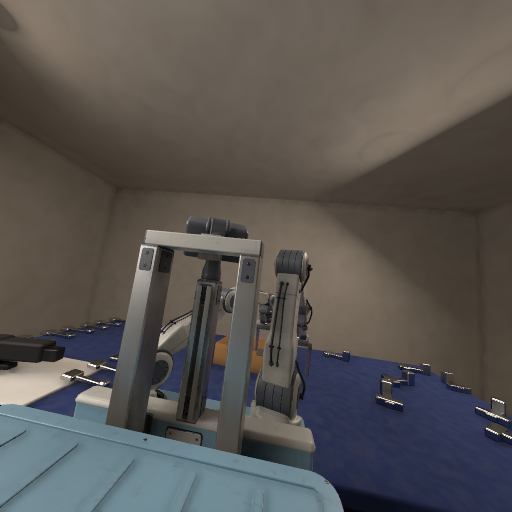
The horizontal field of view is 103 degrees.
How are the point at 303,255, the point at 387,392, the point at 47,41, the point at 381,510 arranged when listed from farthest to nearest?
the point at 47,41 > the point at 387,392 > the point at 381,510 > the point at 303,255

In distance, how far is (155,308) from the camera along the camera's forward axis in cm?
40.3

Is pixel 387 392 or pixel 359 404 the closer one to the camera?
pixel 359 404

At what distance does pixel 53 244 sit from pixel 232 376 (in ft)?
13.151

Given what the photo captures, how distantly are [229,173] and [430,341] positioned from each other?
3.903 m

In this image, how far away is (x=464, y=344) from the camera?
298.4cm

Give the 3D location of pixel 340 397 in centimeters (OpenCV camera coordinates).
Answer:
(48.8, 81.7, 116.7)

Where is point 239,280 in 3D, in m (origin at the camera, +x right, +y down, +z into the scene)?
(-0.030, 0.044, 0.366)

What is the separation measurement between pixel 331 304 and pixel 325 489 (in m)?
3.273

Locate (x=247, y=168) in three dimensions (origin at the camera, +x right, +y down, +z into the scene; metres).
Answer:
(-0.116, -1.195, 2.761)

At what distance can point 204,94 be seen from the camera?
5.644 ft

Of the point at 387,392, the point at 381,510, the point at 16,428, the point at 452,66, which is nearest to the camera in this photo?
the point at 16,428

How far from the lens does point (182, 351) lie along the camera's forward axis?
1576 millimetres

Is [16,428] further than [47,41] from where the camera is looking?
No

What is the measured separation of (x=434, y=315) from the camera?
3081 mm

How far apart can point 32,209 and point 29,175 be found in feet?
1.431

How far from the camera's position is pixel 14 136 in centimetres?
246.5

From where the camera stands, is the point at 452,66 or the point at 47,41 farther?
the point at 47,41

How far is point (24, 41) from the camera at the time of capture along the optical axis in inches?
57.80

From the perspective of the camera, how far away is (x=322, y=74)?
1.449 m

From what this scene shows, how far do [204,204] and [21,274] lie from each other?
105.59 inches

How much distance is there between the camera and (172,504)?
0.201 meters

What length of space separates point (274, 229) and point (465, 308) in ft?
10.307
